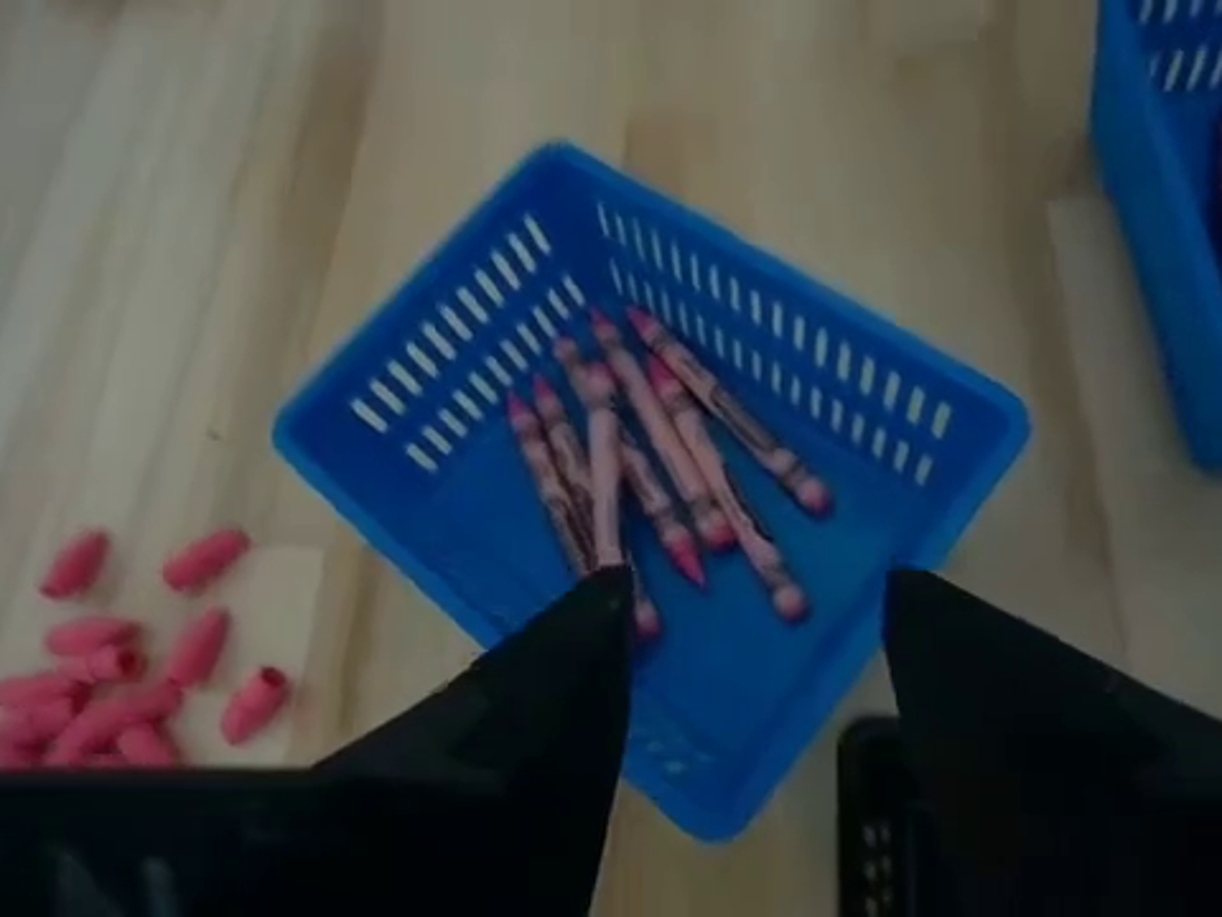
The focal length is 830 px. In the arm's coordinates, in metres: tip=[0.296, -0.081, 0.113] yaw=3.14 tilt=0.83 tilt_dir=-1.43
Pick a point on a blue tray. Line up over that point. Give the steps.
Blue tray: pixel (905, 429)
Spot straight below the gripper: (798, 699)
Gap right in the image ≈ 0.030 m
Gap up in the image ≈ 0.070 m
Image right, in the arm's axes = (cos(yaw), sin(yaw)) = (cos(3.14), sin(3.14)) = (-1.000, 0.002)
Image up, in the arm's axes = (-sin(yaw), cos(yaw)) = (-0.002, -1.000)
Move = gap right * image right + gap up * image up = 0.030 * (-1.000, 0.002) + 0.070 * (-0.002, -1.000) = (-0.030, -0.070) m
Target = tip + move = (0.296, -0.081) + (-0.030, -0.070) = (0.266, -0.151) m
Distance to move = sqrt((-0.030)^2 + (-0.070)^2) = 0.076 m
Lined up to begin with (within 0.02 m)? 0.076 >= 0.02, so no
